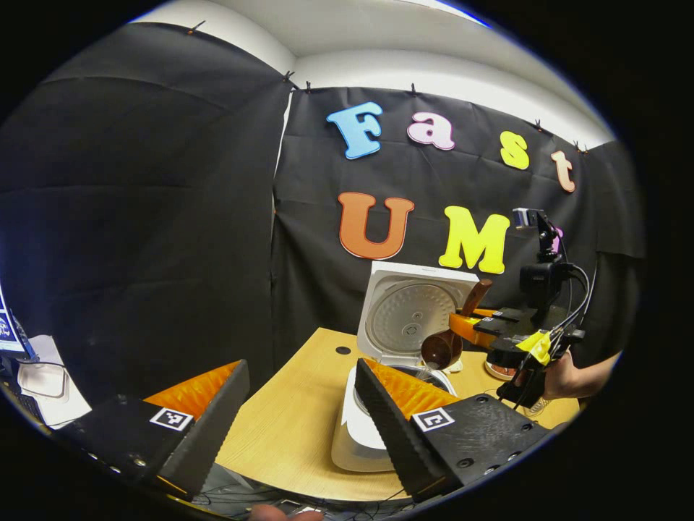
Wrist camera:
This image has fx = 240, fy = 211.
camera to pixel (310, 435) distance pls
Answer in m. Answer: 0.336 m.
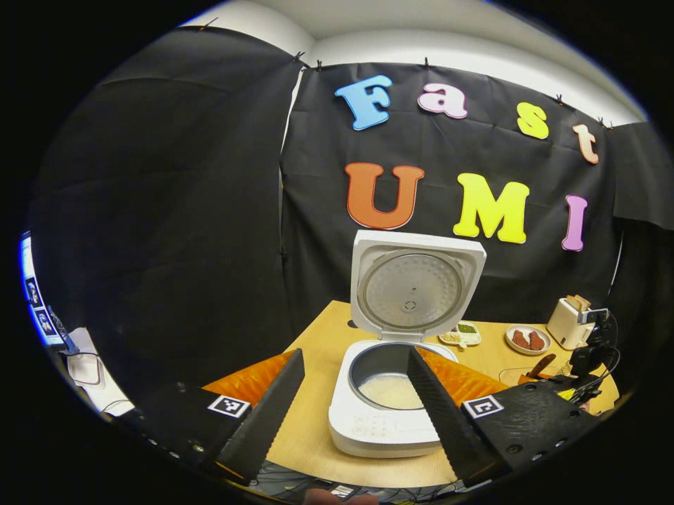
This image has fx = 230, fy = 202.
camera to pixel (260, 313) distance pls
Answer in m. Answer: 0.920 m.
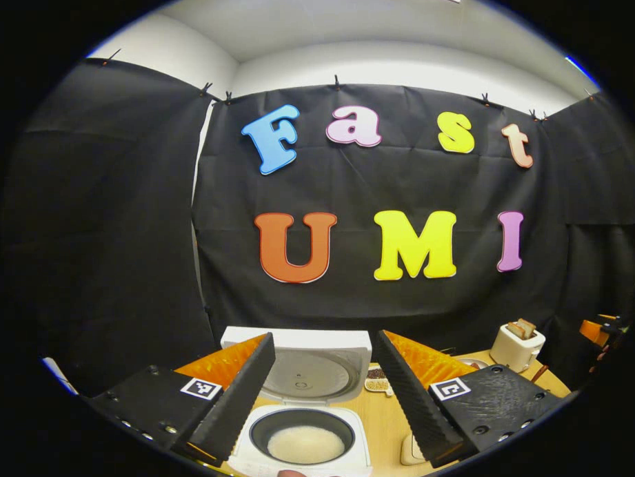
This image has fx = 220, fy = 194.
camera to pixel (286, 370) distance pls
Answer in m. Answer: 0.297 m.
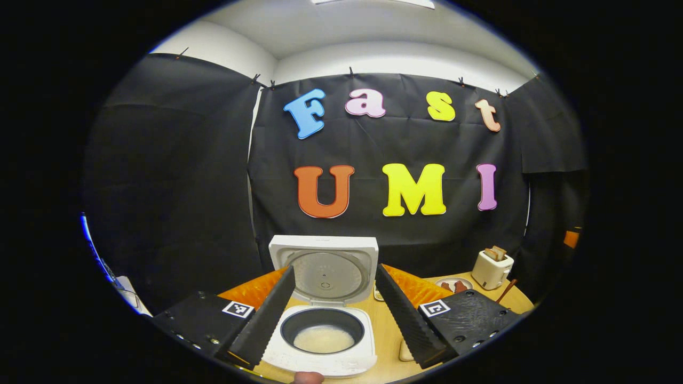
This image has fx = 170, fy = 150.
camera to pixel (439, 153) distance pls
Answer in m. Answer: 0.787 m.
